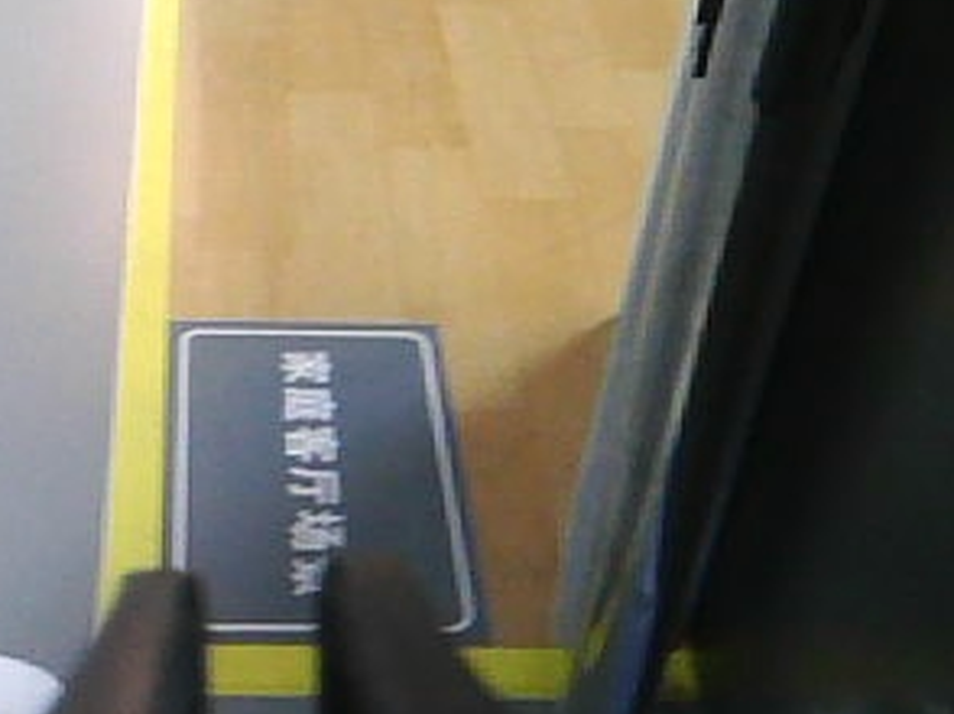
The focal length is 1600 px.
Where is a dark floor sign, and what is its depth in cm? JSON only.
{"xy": [313, 433], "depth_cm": 164.6}
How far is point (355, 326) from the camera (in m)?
1.789
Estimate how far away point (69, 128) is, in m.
2.060
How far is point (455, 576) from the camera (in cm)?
150.2
